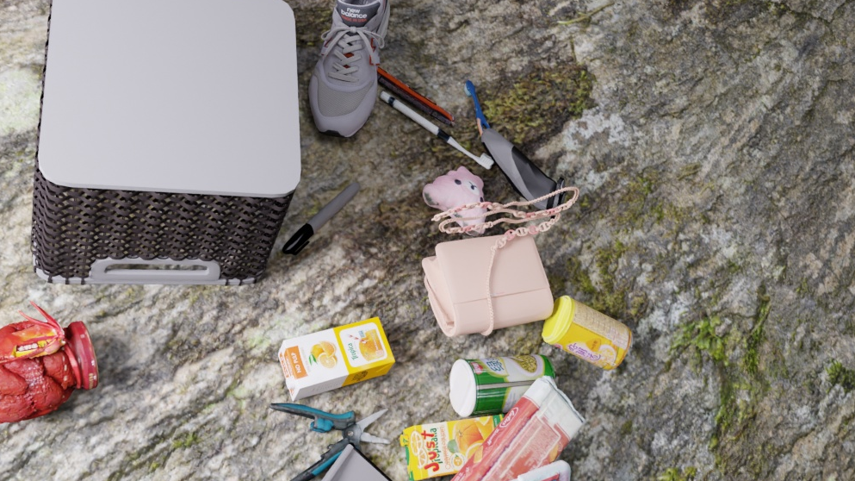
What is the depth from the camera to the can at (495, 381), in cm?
96.9
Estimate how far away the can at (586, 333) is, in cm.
104.7
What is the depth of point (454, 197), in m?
1.034
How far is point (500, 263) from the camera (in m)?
0.902
